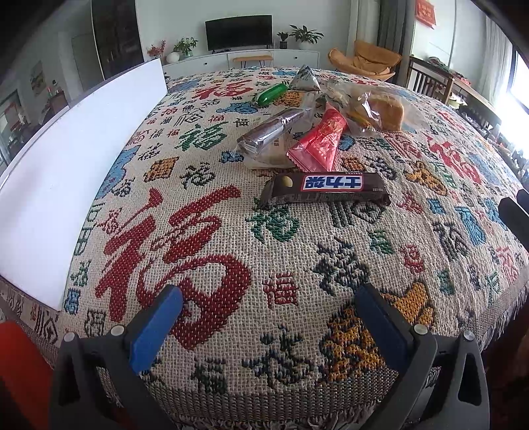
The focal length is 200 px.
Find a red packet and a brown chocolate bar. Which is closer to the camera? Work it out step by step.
Red packet: at (314, 151), depth ≈ 15.9 cm
Brown chocolate bar: at (298, 187), depth ≈ 13.7 cm
Depths: 13.7 < 15.9
Closer to the camera: brown chocolate bar
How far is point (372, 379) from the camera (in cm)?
7.8
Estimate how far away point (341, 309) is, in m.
0.106
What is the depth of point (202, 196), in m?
0.158
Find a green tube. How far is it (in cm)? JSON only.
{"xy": [263, 99], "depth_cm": 25.1}
